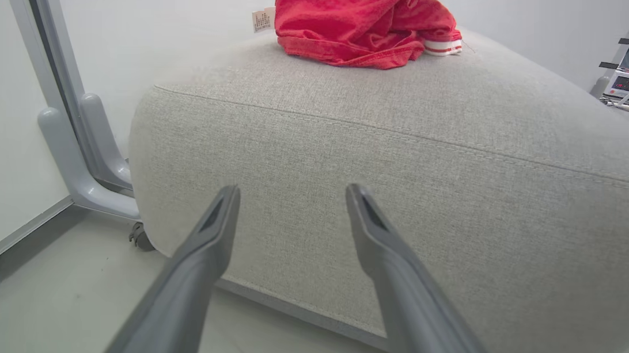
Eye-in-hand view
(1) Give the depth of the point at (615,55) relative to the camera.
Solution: 107.9 cm
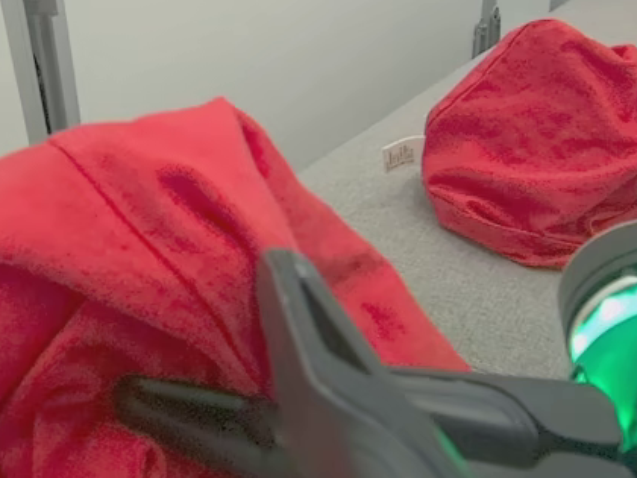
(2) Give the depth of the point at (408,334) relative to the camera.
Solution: 17.1 cm
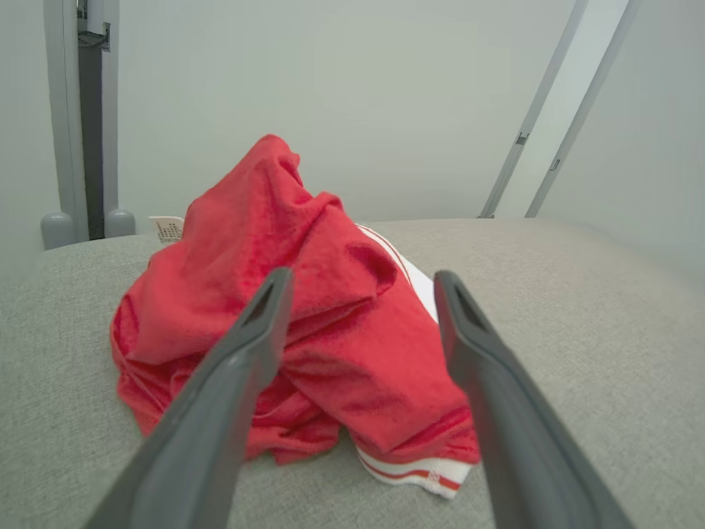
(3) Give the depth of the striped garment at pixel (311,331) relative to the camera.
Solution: 14.9 cm
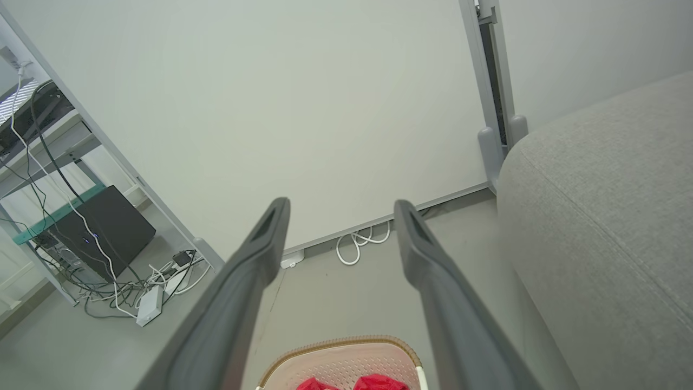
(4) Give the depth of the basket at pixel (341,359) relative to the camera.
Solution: 48.4 cm
